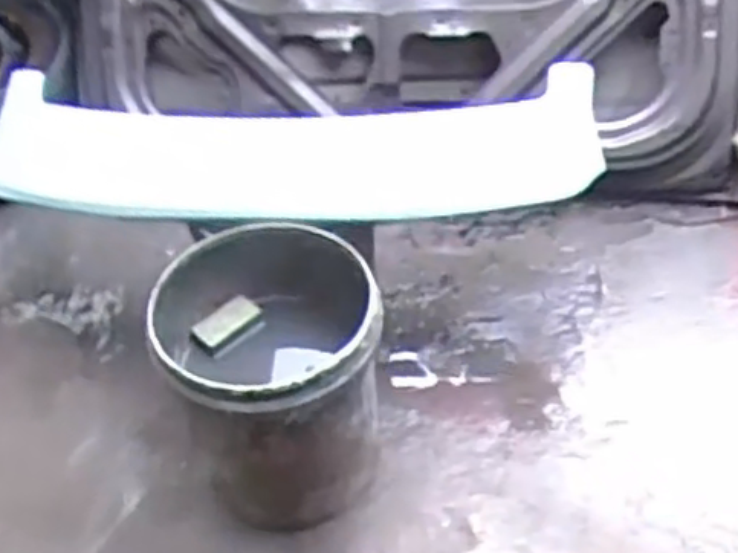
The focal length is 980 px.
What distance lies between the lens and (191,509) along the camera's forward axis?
1.428 metres

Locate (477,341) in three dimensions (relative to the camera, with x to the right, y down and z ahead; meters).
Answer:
(0.181, 0.109, 1.646)

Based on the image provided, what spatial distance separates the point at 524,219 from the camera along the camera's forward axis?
1749mm

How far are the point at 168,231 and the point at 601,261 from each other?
0.769 meters

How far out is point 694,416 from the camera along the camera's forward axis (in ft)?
5.009

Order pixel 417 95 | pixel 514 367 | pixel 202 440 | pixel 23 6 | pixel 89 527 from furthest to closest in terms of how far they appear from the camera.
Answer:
pixel 23 6 → pixel 417 95 → pixel 514 367 → pixel 89 527 → pixel 202 440

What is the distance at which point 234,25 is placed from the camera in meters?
1.764

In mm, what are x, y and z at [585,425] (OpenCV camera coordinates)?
(336, 231, 1523)

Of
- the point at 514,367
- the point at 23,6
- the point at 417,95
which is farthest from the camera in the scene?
the point at 23,6

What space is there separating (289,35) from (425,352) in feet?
2.046

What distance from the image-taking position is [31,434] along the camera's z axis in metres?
1.554

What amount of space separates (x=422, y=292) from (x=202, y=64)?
0.585 m

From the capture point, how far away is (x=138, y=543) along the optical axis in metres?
1.404

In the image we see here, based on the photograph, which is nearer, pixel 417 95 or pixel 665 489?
pixel 665 489

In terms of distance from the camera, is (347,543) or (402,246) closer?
(347,543)

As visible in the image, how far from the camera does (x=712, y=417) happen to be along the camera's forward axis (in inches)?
59.93

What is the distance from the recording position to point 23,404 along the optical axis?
1596mm

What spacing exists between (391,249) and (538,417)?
40.4cm

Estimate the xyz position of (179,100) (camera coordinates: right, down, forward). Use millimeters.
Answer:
(-355, -331, 1843)

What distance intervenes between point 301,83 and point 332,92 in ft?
0.224

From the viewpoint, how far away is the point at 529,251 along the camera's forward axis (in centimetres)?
173.0

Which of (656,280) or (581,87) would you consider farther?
(656,280)

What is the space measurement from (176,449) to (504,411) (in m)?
0.522
